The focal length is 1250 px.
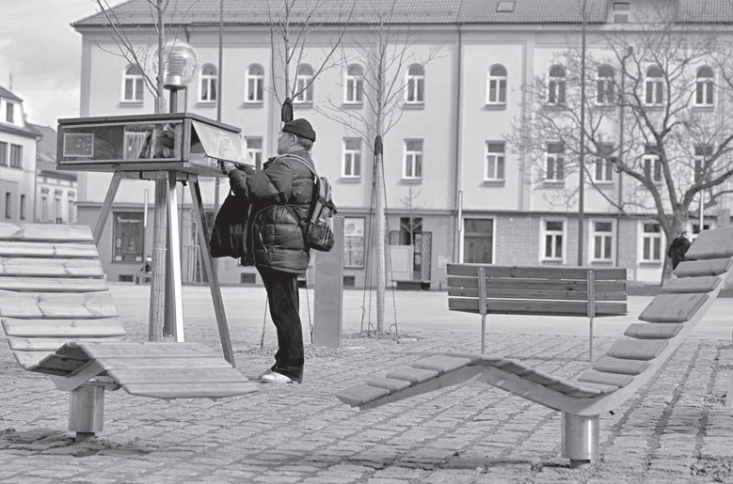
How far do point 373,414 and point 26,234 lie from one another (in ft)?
7.38

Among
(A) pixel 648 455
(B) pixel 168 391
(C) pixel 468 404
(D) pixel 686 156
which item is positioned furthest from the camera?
(D) pixel 686 156

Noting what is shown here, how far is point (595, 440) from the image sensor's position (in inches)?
212

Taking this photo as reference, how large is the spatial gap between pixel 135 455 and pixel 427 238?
1798 inches

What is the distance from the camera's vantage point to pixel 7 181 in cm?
7707

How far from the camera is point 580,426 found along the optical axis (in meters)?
5.29

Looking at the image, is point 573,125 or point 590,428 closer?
point 590,428

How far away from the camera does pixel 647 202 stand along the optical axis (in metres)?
49.9

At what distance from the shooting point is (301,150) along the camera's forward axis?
29.9 ft

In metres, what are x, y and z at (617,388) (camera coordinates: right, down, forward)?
(1.05, 0.61, 5.23)

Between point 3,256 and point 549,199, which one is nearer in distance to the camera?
point 3,256

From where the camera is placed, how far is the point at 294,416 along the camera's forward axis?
716 centimetres

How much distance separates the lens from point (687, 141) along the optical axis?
44255 millimetres

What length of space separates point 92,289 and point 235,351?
561cm

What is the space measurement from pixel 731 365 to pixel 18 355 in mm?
7634

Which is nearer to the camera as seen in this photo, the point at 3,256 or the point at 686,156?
the point at 3,256

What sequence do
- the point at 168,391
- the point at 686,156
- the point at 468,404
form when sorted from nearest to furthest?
the point at 168,391, the point at 468,404, the point at 686,156

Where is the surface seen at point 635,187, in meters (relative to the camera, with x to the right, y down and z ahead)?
(10.64, -2.16, 49.50)

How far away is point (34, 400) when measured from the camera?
7.70 m

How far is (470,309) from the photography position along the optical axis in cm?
1315

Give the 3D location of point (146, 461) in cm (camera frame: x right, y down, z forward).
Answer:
(-95, 95, 539)

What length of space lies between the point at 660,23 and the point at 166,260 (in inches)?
1338

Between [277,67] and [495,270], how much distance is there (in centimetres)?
4095
